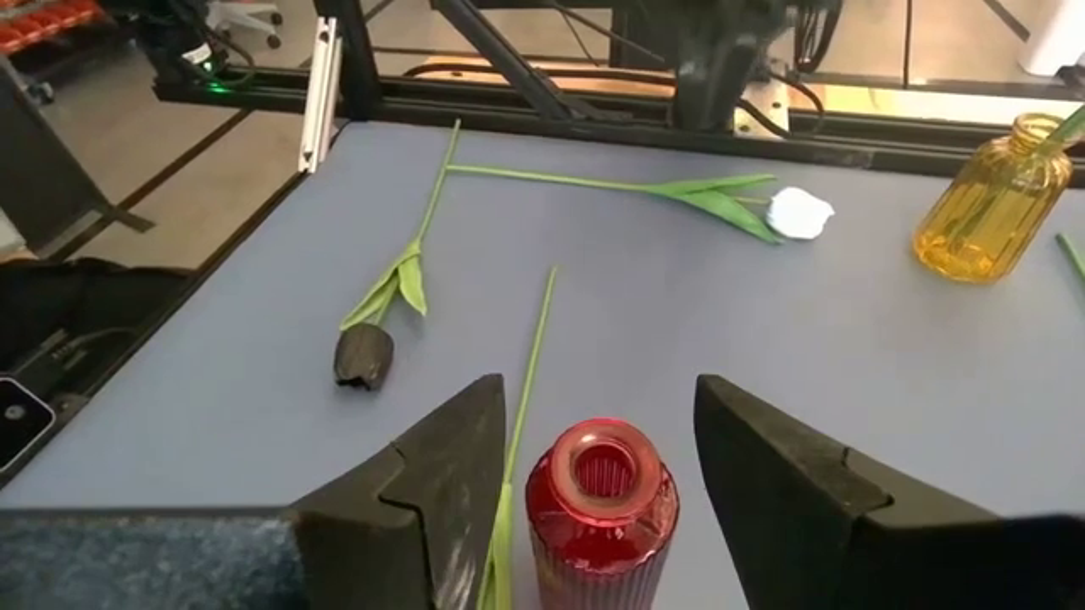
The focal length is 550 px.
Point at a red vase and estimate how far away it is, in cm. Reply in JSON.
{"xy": [600, 483], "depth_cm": 17.4}
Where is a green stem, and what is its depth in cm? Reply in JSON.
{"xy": [453, 168], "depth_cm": 52.6}
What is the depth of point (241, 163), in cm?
219.1
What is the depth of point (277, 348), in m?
0.377
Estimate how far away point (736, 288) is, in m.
0.401
